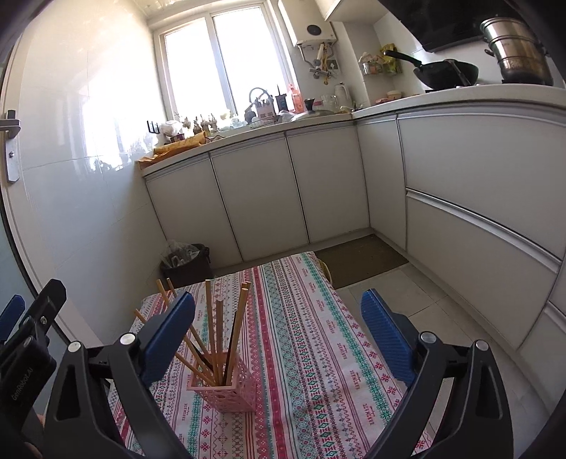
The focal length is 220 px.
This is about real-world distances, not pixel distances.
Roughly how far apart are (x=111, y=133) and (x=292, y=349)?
113.0 centimetres

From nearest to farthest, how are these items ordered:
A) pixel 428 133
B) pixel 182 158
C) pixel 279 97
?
pixel 428 133, pixel 182 158, pixel 279 97

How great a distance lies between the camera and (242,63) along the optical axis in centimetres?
139.2

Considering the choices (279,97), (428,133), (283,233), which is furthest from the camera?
(279,97)

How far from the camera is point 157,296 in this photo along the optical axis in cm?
65.2

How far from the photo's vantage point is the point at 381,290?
0.888 m

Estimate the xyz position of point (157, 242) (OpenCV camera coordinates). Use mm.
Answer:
(-656, 44, 1044)

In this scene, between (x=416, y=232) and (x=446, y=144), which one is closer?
(x=446, y=144)

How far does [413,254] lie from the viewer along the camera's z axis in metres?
0.890

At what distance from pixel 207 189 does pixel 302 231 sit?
57.8 cm

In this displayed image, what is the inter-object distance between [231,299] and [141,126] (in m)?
1.203

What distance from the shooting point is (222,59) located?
1.352 meters

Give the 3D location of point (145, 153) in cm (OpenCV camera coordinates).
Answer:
(-80.4, -48.7, 107.4)

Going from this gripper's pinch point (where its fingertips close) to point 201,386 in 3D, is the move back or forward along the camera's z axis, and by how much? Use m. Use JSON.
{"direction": "forward", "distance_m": 0.133}

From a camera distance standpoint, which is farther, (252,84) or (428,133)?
(252,84)

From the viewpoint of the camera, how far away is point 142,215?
3.110 feet

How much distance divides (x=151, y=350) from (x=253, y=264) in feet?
4.050

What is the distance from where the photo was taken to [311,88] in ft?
4.639

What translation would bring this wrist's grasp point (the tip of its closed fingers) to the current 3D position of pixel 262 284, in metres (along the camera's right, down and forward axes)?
(-0.049, 0.109, 0.486)

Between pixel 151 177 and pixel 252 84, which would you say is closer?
pixel 151 177

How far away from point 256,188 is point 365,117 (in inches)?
26.86

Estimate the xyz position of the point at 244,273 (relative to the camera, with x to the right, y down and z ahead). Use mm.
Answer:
(-111, 125, 681)

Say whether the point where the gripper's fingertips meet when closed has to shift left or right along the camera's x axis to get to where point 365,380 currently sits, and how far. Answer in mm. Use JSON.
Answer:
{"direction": "right", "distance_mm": 141}

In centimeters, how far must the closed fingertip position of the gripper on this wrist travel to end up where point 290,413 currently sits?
28.1

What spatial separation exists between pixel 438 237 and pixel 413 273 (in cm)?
29.2

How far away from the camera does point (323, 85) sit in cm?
140.3

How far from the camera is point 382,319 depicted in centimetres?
8.5
